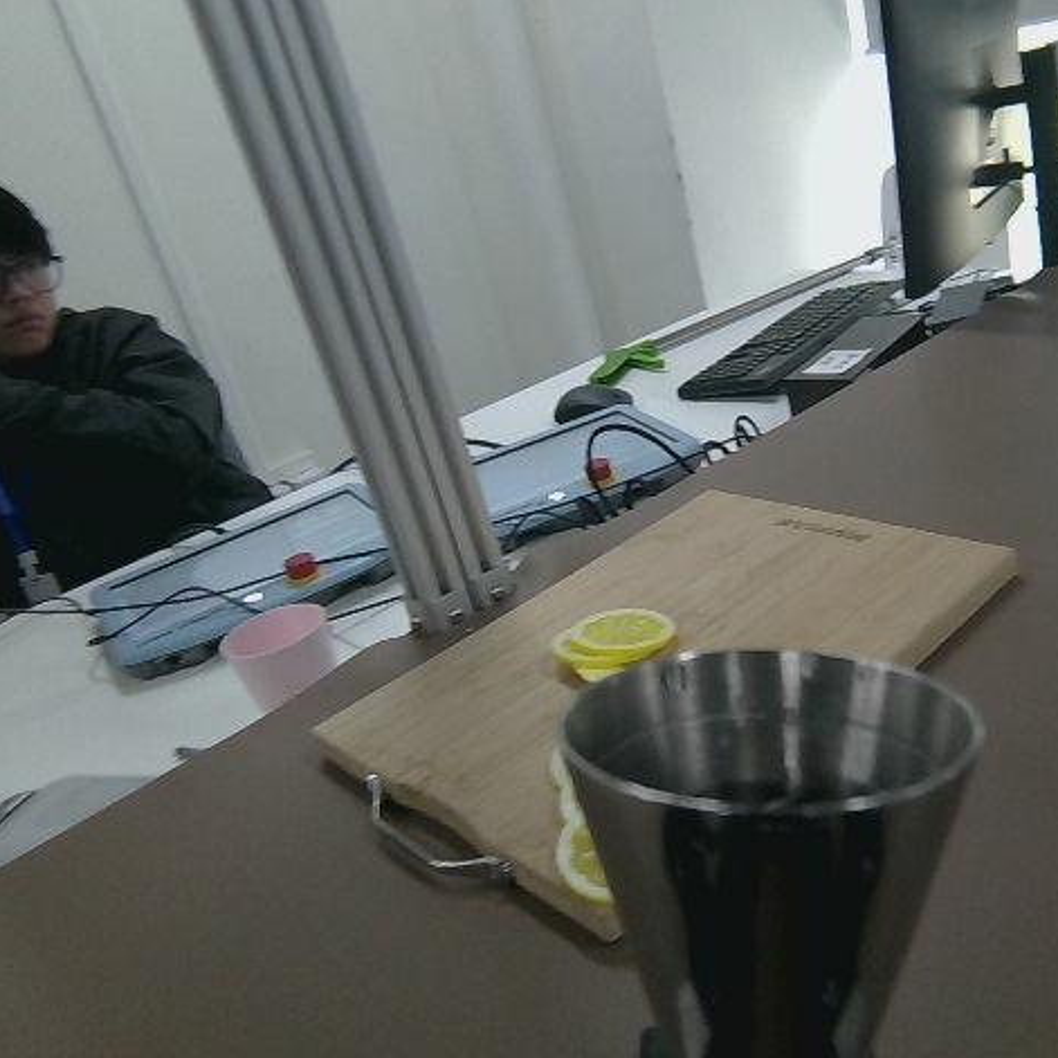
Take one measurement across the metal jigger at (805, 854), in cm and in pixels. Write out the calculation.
Physical size ≈ 3.8 cm
Edge pixels: (600, 854), (937, 854)
Apparent size = 937 - 600 = 337 px
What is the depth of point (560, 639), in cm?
57.2
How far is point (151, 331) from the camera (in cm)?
141.5
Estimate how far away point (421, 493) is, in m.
0.633
